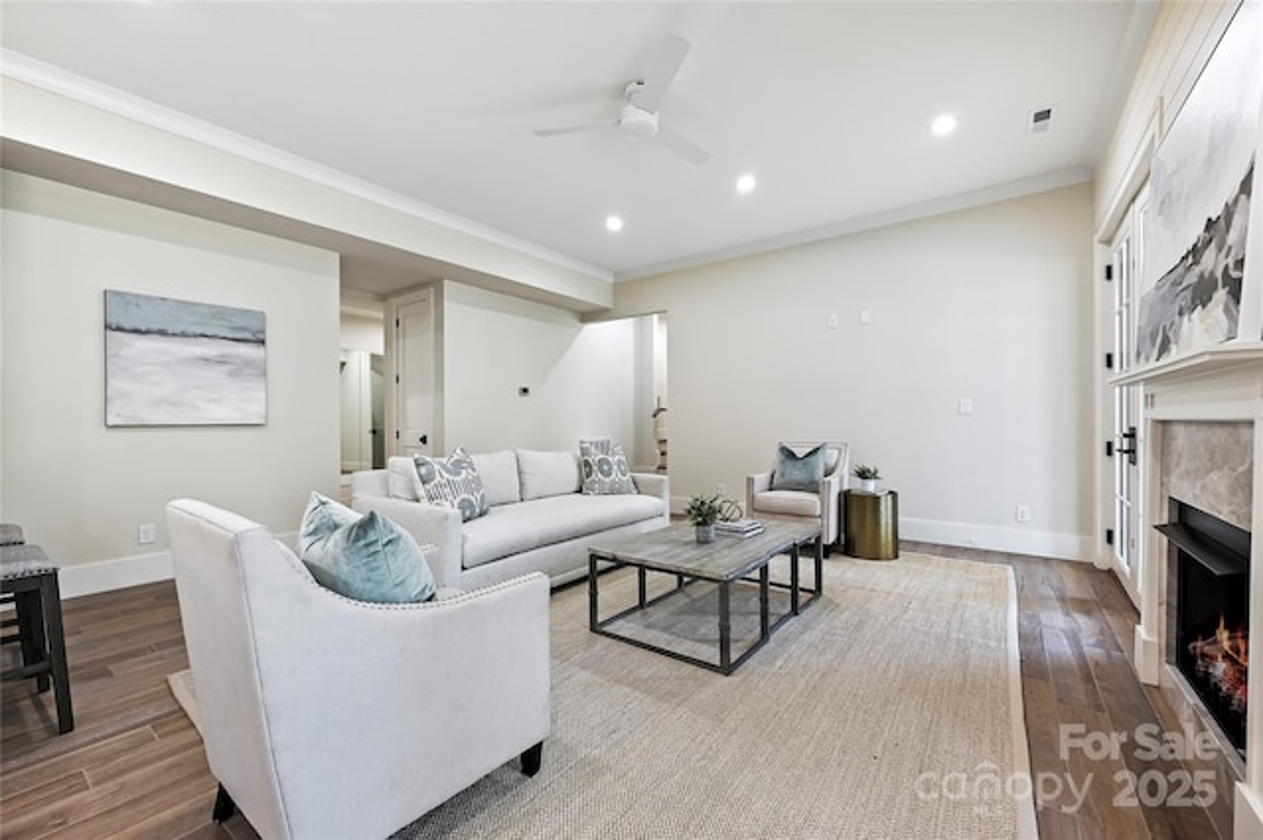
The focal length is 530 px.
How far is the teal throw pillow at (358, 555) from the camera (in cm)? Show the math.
Edge pixels: (298, 535), (435, 580)
True size ≈ 35.9 cm
Size in pixels = √((435 − 298)² + (580 − 535)²) = 144 px
Depth = focal length × true size ÷ size in pixels = 530 × 35.9 ÷ 144 = 132.1 cm
